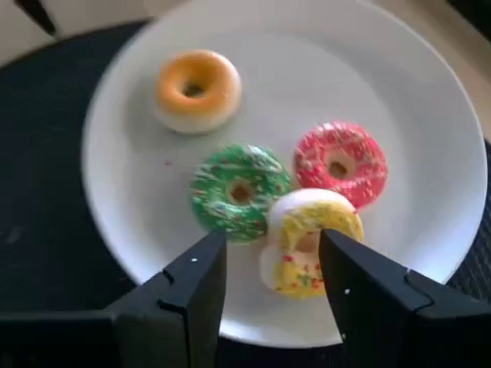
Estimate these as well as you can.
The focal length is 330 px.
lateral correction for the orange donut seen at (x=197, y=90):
left by 0.037 m
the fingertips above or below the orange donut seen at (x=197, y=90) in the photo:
below
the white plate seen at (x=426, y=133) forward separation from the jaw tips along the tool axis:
0.080 m
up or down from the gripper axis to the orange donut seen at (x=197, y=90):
up
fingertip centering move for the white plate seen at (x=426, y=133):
right by 0.086 m and up by 0.020 m
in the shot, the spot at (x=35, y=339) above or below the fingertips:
below
